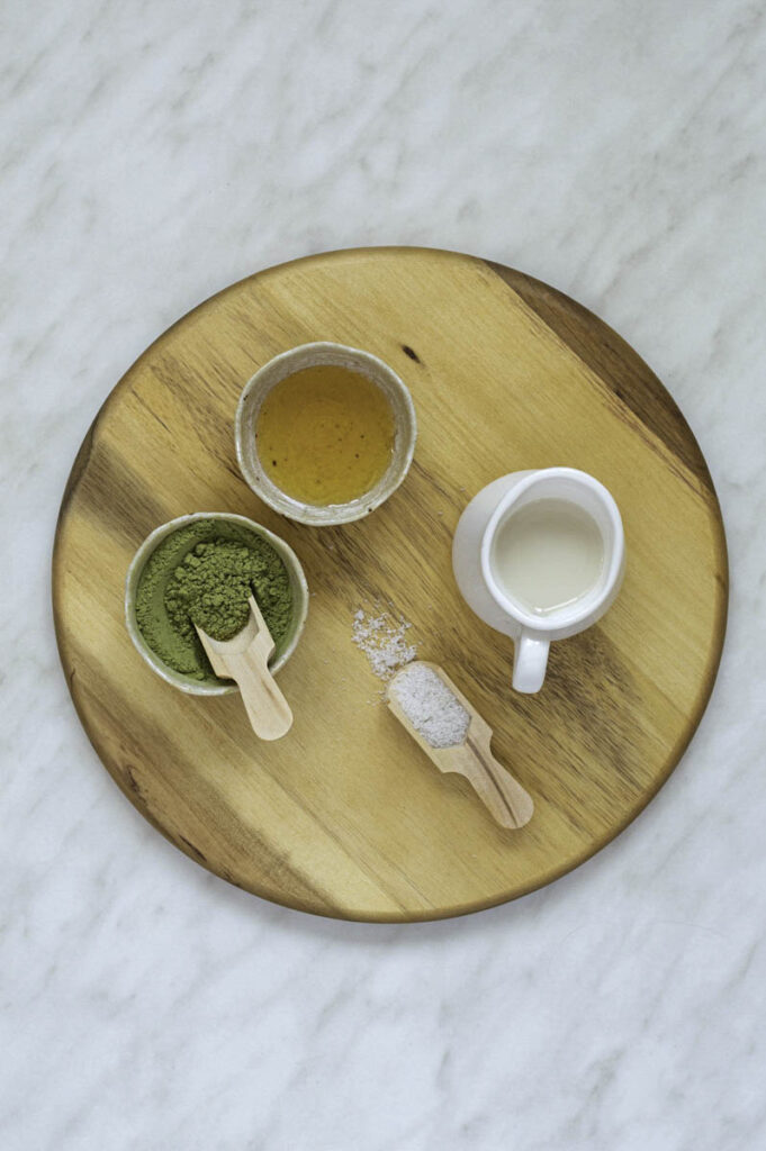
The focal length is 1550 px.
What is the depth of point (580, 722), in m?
0.703
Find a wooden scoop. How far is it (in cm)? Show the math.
Position in the image: (472, 759)
Endpoints: (398, 671), (525, 822)
Apparent span = sqrt((525 - 398)^2 + (822 - 671)^2) = 197 px
Real span: about 8.8 cm
Depth = focal length * real span / apparent span = 1550 * 8.8 / 197 = 69.2 cm
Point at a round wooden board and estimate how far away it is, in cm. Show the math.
Position in the image: (348, 741)
Endpoints: (316, 912), (486, 262)
Apparent span = sqrt((486 - 316)^2 + (912 - 262)^2) = 672 px
Real span: about 30.3 cm
Depth = focal length * real span / apparent span = 1550 * 30.3 / 672 = 69.9 cm
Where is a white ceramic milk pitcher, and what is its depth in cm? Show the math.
Position in the image: (498, 594)
Endpoints: (520, 690), (547, 468)
Apparent span = sqrt((547 - 520)^2 + (690 - 468)^2) = 224 px
Real span: about 9.5 cm
Depth = focal length * real span / apparent span = 1550 * 9.5 / 224 = 65.7 cm
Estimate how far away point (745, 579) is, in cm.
74.4
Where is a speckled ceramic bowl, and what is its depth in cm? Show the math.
Position in the image: (297, 365)
Endpoints: (266, 500), (383, 363)
Apparent span = sqrt((383 - 266)^2 + (500 - 363)^2) = 180 px
Real span: about 7.9 cm
Depth = focal length * real span / apparent span = 1550 * 7.9 / 180 = 68.0 cm
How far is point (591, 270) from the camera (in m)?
0.740
